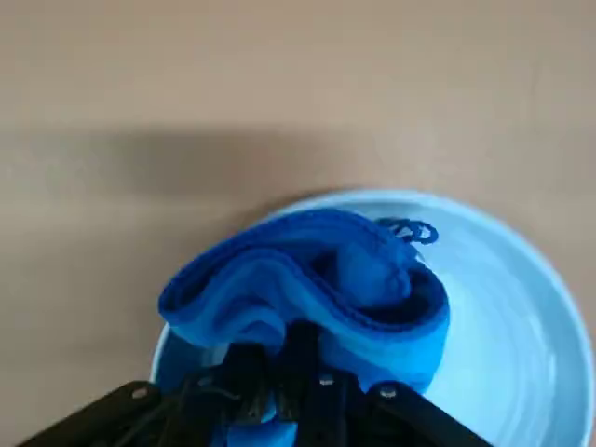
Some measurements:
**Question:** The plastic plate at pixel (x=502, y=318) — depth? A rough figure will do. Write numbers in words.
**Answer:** One hundred sixty-nine millimetres

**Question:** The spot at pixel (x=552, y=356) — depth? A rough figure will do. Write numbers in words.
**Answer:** One hundred sixty-six millimetres

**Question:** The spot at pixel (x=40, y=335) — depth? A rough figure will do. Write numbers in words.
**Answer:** One hundred seventy-seven millimetres

